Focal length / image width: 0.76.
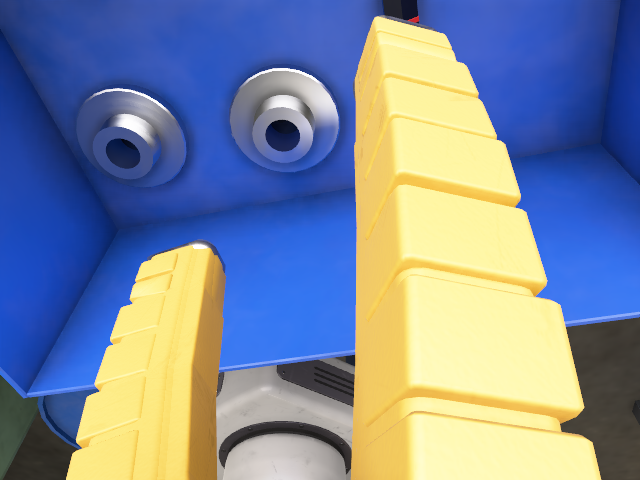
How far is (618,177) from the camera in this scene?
13.01 inches

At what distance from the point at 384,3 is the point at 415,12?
2.0cm

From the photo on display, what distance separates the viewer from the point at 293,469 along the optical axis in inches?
19.10

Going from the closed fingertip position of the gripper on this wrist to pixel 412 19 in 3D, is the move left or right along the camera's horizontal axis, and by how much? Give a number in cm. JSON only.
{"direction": "right", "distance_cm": 5.1}

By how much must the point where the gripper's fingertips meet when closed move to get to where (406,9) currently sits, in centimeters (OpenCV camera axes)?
(4.6, -13.6, 15.3)

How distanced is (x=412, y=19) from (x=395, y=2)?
0.050 feet

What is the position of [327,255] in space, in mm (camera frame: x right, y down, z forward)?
(5, 10, 333)

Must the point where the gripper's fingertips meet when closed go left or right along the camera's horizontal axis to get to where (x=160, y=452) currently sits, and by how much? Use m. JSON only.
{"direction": "left", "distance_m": 0.035}

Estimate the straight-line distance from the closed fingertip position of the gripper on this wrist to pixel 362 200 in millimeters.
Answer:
62

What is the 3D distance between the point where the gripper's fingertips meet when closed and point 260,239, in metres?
0.229

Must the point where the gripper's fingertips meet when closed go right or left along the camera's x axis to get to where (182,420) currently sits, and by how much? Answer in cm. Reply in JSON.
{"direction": "left", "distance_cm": 3.3}

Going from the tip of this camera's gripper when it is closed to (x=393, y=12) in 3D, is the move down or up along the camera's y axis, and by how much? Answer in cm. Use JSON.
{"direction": "up", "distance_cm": 13.5}

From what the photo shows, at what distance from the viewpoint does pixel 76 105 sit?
35.4 centimetres

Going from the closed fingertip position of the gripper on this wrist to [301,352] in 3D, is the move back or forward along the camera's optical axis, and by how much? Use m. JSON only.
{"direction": "forward", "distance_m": 0.130}

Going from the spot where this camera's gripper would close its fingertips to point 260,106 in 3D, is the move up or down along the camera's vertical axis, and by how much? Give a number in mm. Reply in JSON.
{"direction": "up", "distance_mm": 90}

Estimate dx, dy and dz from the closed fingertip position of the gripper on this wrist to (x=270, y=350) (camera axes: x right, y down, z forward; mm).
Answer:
(-34, 64, 136)

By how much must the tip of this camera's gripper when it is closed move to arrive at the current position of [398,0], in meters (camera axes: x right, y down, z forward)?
(0.041, -0.139, 0.149)

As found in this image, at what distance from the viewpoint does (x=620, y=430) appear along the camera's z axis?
2.188 metres

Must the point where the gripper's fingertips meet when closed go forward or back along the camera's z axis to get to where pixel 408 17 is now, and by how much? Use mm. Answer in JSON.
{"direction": "forward", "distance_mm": 156}
